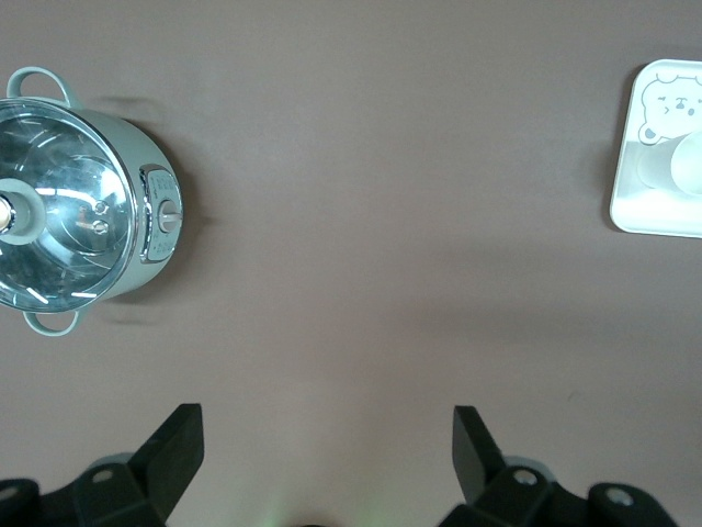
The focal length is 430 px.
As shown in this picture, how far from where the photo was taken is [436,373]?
636 mm

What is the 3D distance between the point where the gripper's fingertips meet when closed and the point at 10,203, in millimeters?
447

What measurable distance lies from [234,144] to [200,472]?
517 millimetres

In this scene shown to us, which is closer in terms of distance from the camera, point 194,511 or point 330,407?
point 330,407

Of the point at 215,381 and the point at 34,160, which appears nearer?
the point at 34,160

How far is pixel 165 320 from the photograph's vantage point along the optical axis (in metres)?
0.638

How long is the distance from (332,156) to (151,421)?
49.9 cm

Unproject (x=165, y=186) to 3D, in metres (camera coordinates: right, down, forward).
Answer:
(-0.234, -0.101, 0.523)

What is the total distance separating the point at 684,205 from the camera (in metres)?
0.571

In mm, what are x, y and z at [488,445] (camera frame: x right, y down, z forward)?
(38, 51, 121)

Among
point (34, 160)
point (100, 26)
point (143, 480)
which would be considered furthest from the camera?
point (100, 26)

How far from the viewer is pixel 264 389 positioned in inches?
25.65

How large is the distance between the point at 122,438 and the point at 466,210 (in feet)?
2.106

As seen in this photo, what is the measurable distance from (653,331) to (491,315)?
0.235m

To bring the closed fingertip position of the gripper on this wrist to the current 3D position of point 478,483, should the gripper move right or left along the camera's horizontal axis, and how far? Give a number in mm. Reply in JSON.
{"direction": "right", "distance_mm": 45}

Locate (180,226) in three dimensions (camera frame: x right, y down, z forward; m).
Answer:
(-0.251, -0.060, 0.611)

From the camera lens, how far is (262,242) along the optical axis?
611 mm

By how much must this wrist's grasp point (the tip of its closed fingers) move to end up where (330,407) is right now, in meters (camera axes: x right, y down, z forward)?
(-0.026, 0.152, 0.489)

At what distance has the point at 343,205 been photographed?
59.7 cm

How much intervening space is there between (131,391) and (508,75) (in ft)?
2.360

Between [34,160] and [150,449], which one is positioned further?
[34,160]

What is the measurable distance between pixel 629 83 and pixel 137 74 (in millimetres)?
658

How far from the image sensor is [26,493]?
9.8 cm

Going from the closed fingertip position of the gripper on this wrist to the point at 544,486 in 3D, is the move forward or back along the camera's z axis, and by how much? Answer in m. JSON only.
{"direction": "back", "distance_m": 0.063}

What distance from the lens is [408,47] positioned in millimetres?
557

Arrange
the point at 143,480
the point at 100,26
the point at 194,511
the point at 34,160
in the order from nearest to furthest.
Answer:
the point at 143,480
the point at 34,160
the point at 100,26
the point at 194,511

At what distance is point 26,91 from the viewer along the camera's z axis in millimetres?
584
